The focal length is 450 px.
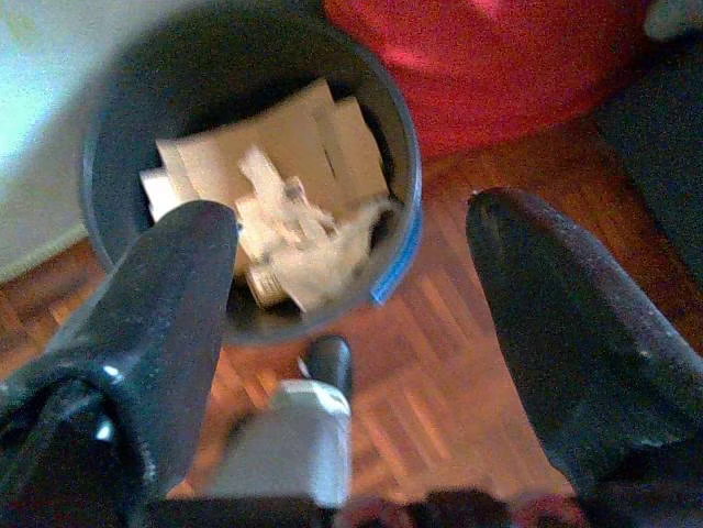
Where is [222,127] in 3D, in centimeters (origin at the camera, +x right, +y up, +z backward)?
(-13.0, 13.2, -44.4)

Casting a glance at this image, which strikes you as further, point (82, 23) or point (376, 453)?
point (376, 453)

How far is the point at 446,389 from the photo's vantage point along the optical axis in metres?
0.609

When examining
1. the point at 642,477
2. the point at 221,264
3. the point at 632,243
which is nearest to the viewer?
the point at 642,477

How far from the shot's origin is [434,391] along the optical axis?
611mm

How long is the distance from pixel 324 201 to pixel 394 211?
71mm

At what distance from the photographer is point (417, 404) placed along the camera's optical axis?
0.613 m

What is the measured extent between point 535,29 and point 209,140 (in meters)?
0.304

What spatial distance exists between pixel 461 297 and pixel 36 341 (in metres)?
0.626

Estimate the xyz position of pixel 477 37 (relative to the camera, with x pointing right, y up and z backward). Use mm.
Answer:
(88, 155, -311)

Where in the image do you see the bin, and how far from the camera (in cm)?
(242,143), 44.2 cm

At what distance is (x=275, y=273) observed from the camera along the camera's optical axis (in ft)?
1.436

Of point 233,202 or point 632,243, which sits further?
point 632,243

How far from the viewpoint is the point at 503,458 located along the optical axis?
59.8cm

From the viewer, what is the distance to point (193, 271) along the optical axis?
0.069 m

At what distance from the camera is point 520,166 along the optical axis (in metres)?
0.617

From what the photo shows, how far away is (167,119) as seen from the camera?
0.421 meters

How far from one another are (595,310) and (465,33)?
0.300m
